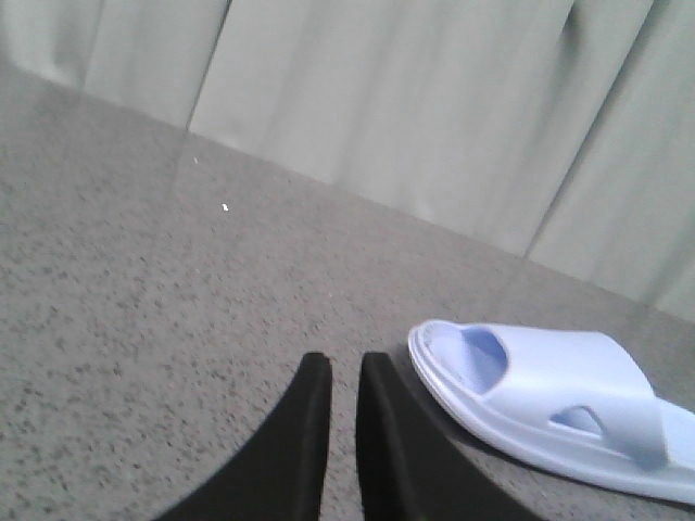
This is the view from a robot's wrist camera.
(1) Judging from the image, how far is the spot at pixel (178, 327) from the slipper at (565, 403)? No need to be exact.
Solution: 20 centimeters.
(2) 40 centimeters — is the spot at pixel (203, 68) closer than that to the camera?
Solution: Nope.
